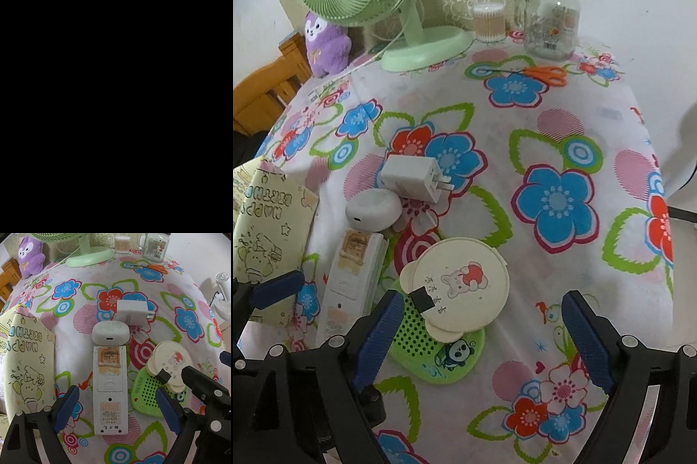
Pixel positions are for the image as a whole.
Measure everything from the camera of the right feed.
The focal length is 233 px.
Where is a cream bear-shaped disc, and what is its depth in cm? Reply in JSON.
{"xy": [461, 279], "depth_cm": 16.8}
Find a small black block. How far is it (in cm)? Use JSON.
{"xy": [421, 297], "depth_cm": 16.1}
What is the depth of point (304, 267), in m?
0.20
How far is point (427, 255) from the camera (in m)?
0.18
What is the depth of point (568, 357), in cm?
15.2
